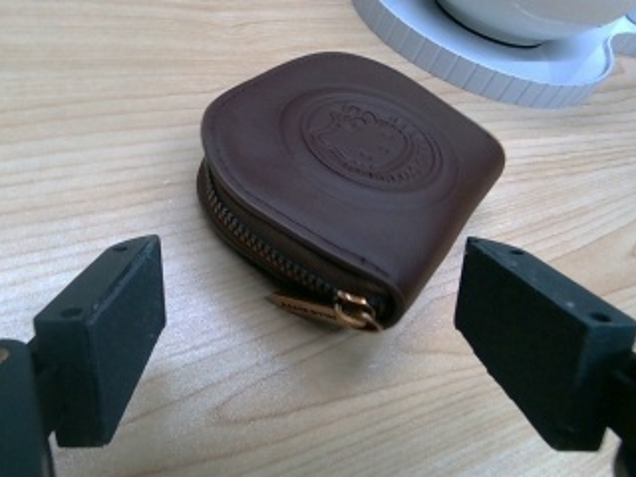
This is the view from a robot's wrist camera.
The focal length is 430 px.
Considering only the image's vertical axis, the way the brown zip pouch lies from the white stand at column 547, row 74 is down.
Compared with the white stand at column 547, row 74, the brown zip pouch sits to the left in the photo.
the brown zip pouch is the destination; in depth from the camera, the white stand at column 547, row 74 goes closer
